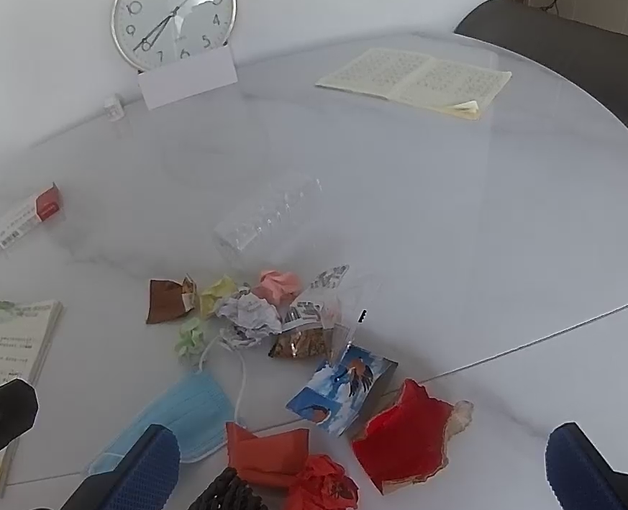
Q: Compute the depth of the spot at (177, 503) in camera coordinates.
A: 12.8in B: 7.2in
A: A
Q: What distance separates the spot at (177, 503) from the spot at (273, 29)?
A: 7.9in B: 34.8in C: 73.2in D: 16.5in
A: B
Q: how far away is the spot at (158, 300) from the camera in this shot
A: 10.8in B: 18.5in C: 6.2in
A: B
